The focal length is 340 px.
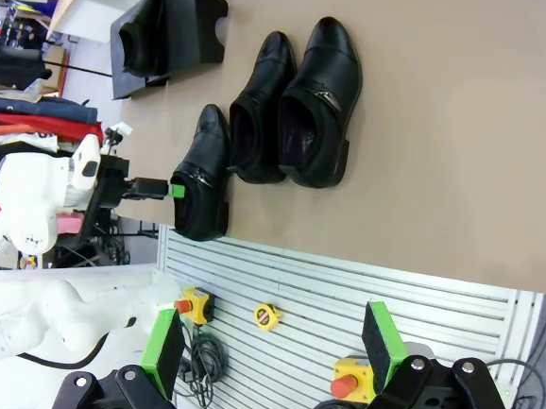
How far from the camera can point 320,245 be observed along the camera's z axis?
527 mm

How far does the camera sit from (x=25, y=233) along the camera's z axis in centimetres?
46.2

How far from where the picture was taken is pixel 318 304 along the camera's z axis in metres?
0.681

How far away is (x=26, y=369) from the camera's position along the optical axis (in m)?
1.468

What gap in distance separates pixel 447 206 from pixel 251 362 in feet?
2.059

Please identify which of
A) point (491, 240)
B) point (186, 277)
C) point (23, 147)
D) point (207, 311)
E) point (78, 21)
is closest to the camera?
point (491, 240)

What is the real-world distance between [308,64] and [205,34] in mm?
307

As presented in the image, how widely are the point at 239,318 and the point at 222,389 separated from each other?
0.246 m

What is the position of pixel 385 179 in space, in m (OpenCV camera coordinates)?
(0.157, -0.035, 0.459)

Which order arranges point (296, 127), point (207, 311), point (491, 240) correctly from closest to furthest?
point (491, 240) → point (296, 127) → point (207, 311)

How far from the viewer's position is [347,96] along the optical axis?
456 mm

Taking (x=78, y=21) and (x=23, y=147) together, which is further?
(x=78, y=21)

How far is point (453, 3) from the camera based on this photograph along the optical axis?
0.382 meters

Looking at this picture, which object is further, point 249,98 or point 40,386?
point 40,386

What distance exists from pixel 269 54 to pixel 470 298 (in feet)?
1.737

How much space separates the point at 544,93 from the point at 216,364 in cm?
92.1

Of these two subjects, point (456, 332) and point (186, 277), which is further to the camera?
point (186, 277)

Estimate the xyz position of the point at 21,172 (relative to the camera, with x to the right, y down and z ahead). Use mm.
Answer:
(-406, -55, 448)

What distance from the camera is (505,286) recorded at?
34.4cm

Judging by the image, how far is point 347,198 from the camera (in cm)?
49.9

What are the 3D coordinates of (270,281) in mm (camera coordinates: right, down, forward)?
(-5, 174, 769)

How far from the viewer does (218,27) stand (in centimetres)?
68.2

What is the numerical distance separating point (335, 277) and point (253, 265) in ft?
0.742
